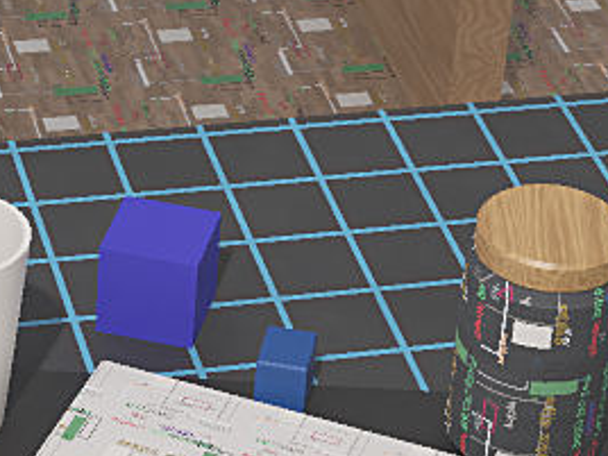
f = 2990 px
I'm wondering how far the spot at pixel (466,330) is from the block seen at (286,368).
About 0.09 meters apart.
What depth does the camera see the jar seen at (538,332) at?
It's roughly 1.27 meters from the lens.
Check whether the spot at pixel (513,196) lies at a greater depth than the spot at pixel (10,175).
No.
